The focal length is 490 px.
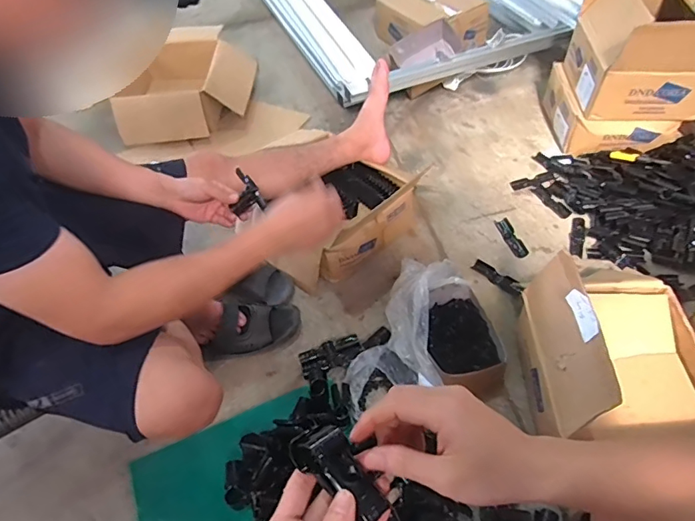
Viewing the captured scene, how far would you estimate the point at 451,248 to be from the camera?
1.191 meters

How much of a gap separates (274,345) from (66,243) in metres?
0.506

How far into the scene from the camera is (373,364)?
3.143 feet

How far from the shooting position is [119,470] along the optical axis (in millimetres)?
900

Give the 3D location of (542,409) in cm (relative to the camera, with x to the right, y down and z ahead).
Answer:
(33.9, 25.9, 80.8)

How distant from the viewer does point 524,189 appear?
128.9 cm

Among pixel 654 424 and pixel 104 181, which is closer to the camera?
pixel 654 424

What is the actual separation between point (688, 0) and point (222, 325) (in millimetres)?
1354

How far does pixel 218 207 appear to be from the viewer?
3.205ft

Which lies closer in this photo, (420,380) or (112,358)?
(112,358)

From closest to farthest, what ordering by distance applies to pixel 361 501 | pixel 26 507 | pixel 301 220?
pixel 361 501 < pixel 301 220 < pixel 26 507

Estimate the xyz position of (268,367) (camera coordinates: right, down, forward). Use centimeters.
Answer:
(-16.4, 22.7, 102.8)

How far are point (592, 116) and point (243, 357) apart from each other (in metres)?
1.064

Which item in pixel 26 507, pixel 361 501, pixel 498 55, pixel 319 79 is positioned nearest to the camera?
pixel 361 501

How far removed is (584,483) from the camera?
335 mm

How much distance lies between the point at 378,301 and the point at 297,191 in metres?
0.412

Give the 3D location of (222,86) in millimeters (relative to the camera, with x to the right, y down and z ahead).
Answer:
(-367, -512, 1527)

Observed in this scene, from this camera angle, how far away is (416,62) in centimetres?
150.1

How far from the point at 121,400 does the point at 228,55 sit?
3.990 feet

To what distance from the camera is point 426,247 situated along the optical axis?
1209mm

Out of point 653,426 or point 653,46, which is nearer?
point 653,426

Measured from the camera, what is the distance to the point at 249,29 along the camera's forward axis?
2.099m

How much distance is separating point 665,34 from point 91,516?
155.6 centimetres
